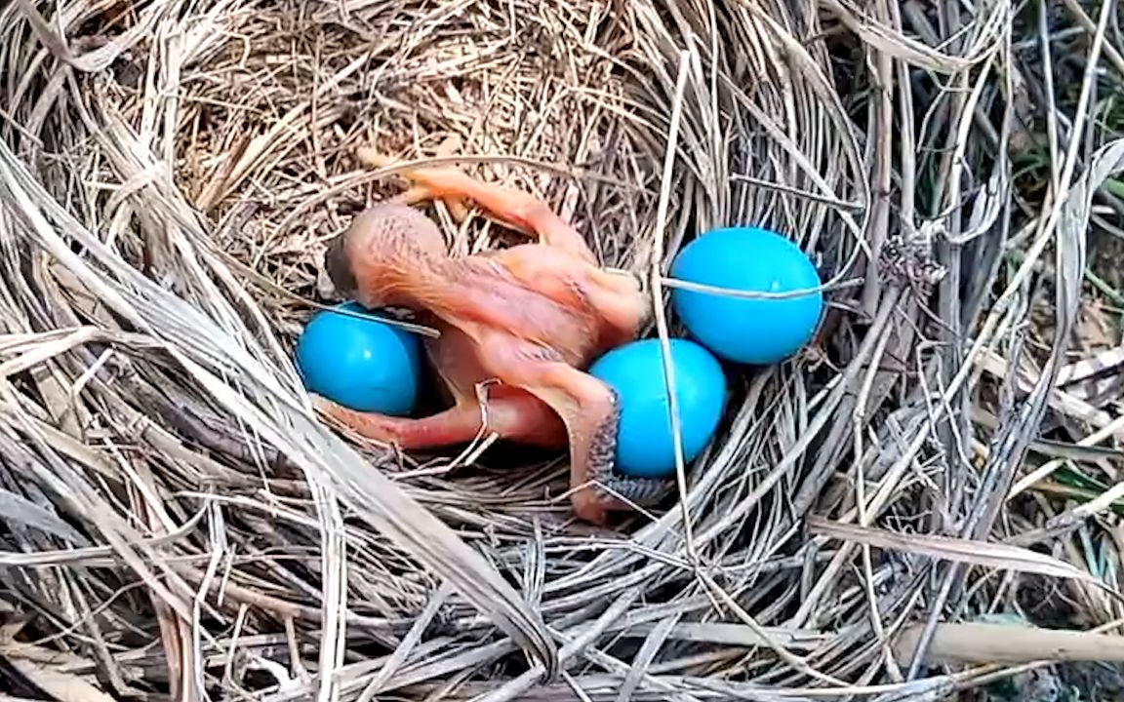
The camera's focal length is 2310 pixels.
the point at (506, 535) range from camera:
10.3 inches.
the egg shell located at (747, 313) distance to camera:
10.2 inches.
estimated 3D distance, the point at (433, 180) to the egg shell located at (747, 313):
1.9 inches.
